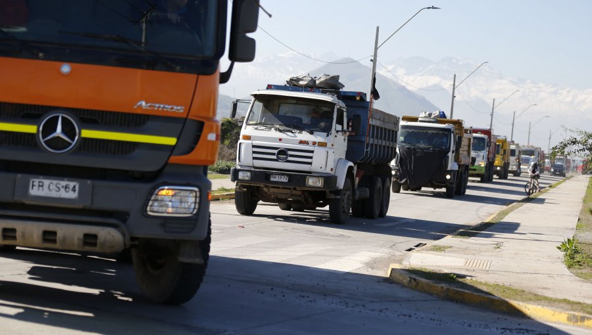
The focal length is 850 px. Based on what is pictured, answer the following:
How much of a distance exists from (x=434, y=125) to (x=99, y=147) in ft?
84.5

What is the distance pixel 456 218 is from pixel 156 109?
1820cm

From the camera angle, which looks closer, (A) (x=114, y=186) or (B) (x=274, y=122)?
(A) (x=114, y=186)

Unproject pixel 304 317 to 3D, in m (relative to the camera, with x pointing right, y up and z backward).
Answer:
(0.08, -1.37, -7.77)

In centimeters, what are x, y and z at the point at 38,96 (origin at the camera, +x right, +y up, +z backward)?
(-193, 54, -641)

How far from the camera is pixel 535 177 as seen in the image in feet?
134

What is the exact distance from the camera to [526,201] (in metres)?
34.2

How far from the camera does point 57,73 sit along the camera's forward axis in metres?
6.48

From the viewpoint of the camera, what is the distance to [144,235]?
649cm

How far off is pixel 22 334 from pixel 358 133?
44.0ft

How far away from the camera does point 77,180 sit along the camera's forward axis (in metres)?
6.42

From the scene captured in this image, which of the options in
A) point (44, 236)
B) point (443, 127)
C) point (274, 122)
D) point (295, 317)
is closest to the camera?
point (44, 236)

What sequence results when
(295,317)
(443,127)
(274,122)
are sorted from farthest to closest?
(443,127) → (274,122) → (295,317)

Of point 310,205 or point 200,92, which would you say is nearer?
point 200,92

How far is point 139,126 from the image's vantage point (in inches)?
259

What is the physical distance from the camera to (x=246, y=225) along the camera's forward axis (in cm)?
1672

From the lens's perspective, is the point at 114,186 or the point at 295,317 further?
the point at 295,317

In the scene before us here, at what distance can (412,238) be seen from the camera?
17.1 meters

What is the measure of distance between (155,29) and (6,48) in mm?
1138

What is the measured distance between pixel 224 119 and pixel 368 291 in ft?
120

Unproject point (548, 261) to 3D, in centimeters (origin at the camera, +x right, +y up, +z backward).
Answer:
(385, -144, -1305)

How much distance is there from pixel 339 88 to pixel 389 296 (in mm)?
10575

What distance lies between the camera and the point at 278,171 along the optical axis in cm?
1741
